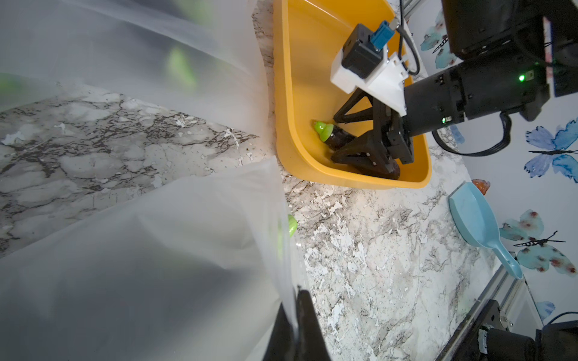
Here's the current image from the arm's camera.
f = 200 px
Q1. Is the spot at (70, 126) less than 7 centimetres away from where the picture was taken? Answer yes or no.
A1. No

Q2. how far away is the spot at (434, 323) from the camera in this shot
Reply in plain English.
A2. The image puts the spot at (434, 323) at a depth of 34.0 centimetres.

Q3. Of the spot at (505, 159) and the spot at (337, 260), which sits deeper in the scene? Reply in plain English.
A3. Of the spot at (505, 159) and the spot at (337, 260), the camera is farther from the spot at (505, 159).

Q4. Could you figure out which of the spot at (416, 107) and the spot at (467, 16) is farther away? Reply in plain English.
A4. Comparing how far the spot at (416, 107) and the spot at (467, 16) are from the camera, the farther is the spot at (416, 107).

